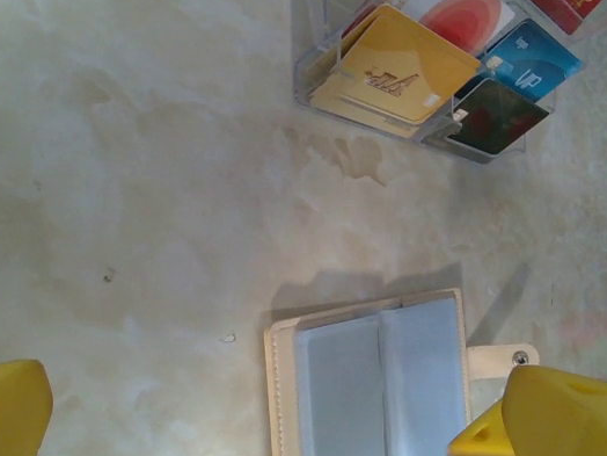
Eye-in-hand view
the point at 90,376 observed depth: 15.1 cm
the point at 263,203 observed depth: 20.9 cm
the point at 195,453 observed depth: 17.4 cm
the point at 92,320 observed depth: 15.3 cm
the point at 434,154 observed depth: 31.5 cm
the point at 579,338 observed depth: 45.8 cm
